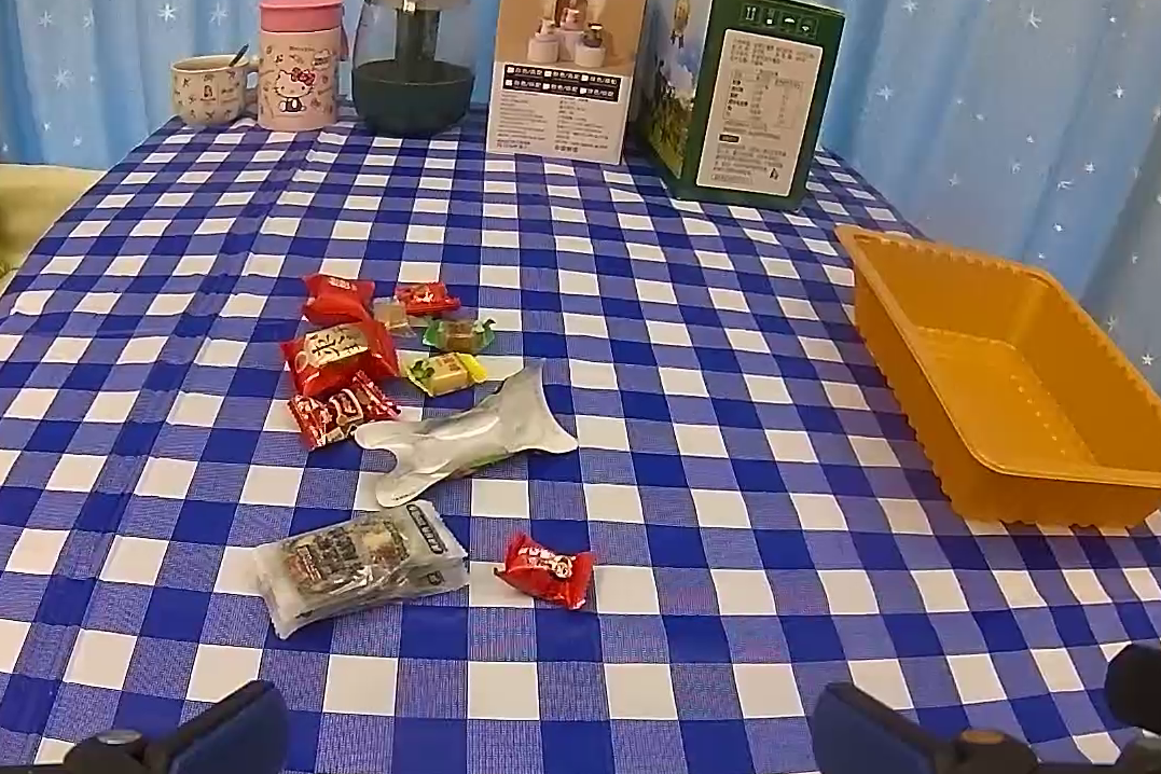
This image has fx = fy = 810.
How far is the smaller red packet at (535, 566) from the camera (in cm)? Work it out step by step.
Actual span ≈ 3.8 cm
Endpoints: (503, 557), (590, 583)
Span in the image = sqrt((590 - 503)^2 + (583 - 557)^2) = 91 px
Depth = focal length * actual span / span in the image = 810 * 3.8 / 91 = 33.8 cm
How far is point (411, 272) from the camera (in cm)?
53.6
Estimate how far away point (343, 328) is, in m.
0.43
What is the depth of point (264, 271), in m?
0.52
